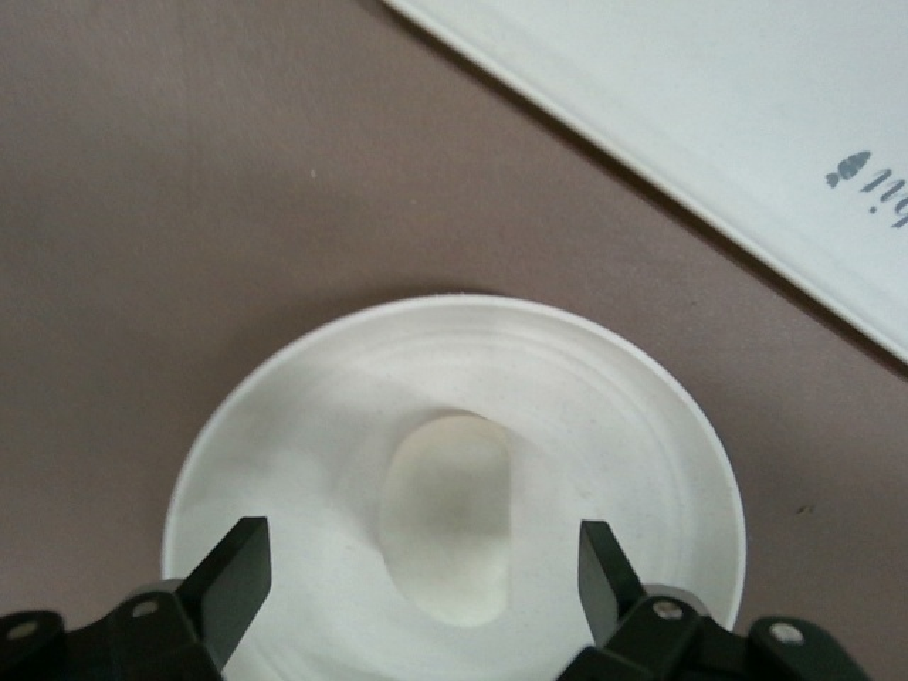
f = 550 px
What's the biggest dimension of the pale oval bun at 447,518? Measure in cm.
About 7.4cm.
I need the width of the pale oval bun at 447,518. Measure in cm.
About 4.7cm, judging by the image.
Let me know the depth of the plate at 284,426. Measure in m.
Estimated at 0.180m.
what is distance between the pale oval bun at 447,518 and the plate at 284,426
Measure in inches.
My estimate is 2.5in.
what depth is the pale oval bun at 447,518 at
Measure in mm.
Looks like 188mm.
